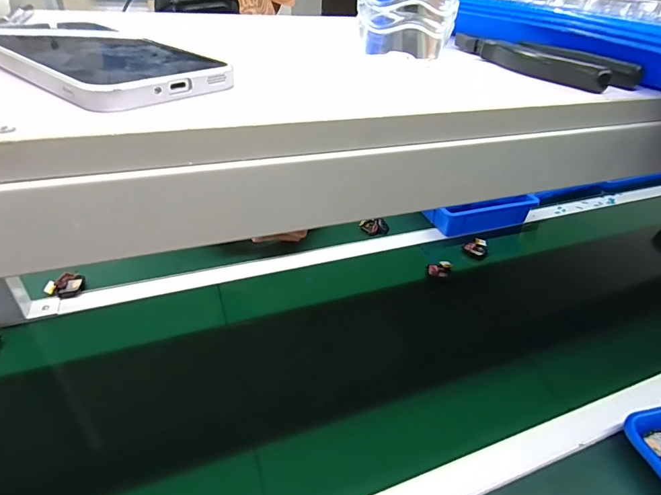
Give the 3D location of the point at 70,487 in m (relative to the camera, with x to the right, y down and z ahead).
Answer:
(-0.438, 0.406, 0.700)

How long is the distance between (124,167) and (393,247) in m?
0.68

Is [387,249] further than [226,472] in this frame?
Yes

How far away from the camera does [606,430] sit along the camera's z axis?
50.8 centimetres

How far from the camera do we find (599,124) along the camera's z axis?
0.805 ft

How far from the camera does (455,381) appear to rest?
1.933 ft

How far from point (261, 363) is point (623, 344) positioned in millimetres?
587

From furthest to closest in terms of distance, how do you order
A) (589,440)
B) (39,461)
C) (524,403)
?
1. (39,461)
2. (524,403)
3. (589,440)

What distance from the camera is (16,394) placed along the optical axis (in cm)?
68.7

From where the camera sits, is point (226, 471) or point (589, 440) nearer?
point (226, 471)

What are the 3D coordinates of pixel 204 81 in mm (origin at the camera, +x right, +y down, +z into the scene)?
(-63, -83, 199)

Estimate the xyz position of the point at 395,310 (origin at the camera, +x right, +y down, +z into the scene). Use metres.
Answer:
(0.113, 0.108, 0.694)

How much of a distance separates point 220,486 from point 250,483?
1.30 inches

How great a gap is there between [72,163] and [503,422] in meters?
0.56

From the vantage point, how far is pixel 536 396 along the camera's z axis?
0.56 meters

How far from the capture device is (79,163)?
158mm

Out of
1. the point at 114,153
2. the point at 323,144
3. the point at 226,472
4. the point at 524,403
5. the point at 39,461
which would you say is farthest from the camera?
the point at 39,461

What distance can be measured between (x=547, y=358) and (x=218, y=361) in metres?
0.50

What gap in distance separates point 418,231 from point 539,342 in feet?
1.08

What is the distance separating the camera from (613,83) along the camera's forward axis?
10.62 inches

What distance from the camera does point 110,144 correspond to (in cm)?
15.8

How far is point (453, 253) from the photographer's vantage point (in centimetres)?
81.1

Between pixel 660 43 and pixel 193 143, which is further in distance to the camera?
pixel 660 43
